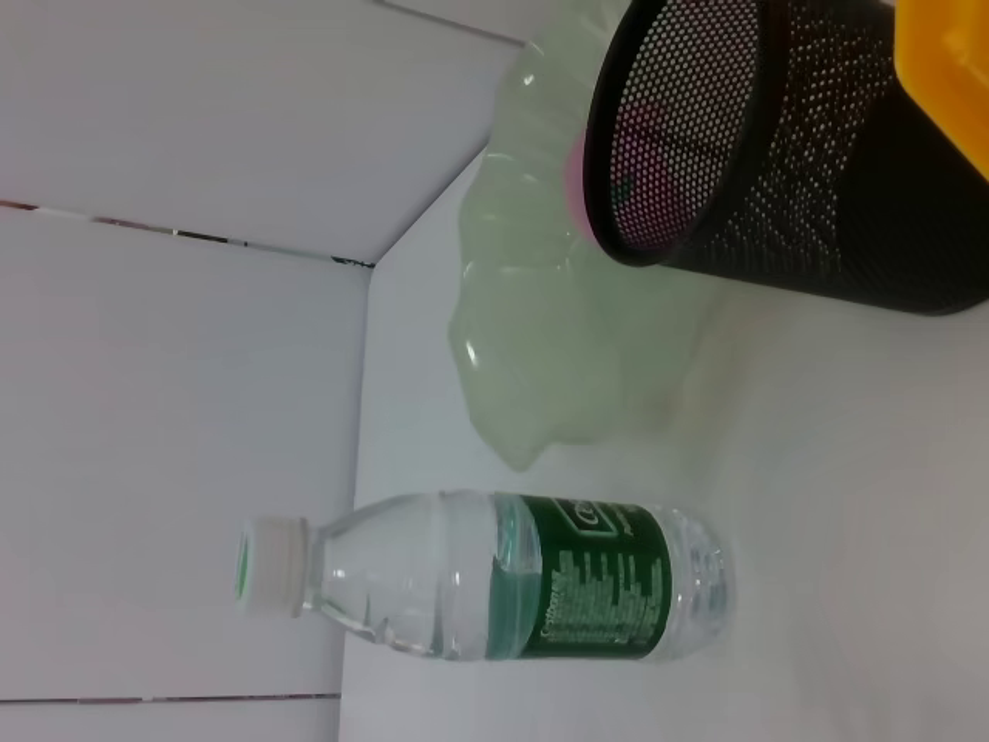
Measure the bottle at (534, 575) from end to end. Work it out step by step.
True size: about 17.7 cm
Endpoints: (238, 575), (730, 575)
Size in pixels = 730 - 238 = 492 px
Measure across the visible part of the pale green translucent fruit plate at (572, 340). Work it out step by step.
True size: about 18.6 cm
Endpoints: (506, 76), (617, 426)
Size in pixels = sqrt((617 - 506)^2 + (426 - 76)^2) = 367 px
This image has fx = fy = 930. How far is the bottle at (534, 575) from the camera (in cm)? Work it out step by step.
Depth = focal length * true size / size in pixels = 930 * 17.7 / 492 = 33.5 cm
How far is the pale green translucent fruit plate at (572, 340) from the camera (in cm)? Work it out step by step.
Depth = focal length * true size / size in pixels = 930 * 18.6 / 367 = 47.1 cm
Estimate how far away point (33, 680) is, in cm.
74.6
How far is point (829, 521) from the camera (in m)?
0.311
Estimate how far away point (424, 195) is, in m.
0.753
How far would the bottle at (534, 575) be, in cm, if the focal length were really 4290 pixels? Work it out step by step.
Depth = focal length * true size / size in pixels = 4290 * 17.7 / 492 = 154.3 cm
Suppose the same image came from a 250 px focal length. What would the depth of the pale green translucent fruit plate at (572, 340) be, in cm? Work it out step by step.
Depth = focal length * true size / size in pixels = 250 * 18.6 / 367 = 12.7 cm
